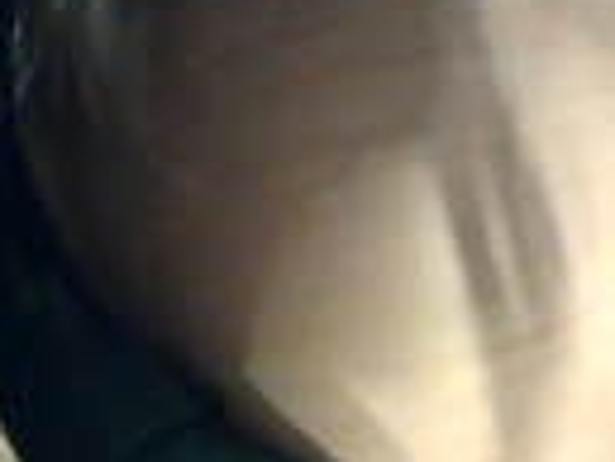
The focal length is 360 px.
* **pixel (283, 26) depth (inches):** 2.4
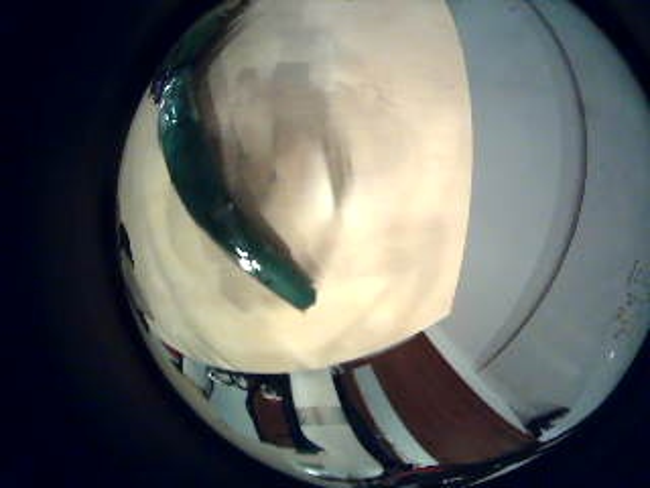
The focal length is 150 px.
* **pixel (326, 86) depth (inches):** 3.8
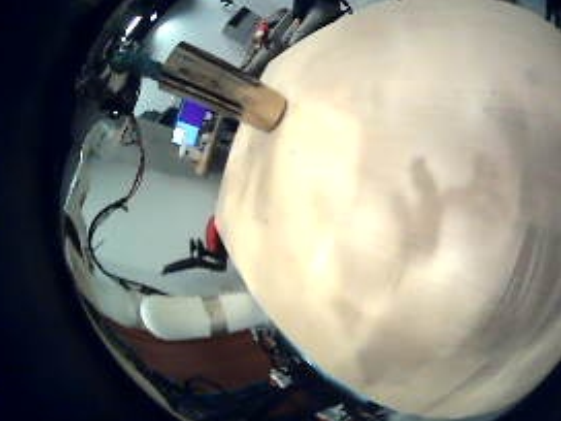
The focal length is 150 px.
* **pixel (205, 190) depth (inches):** 105.3
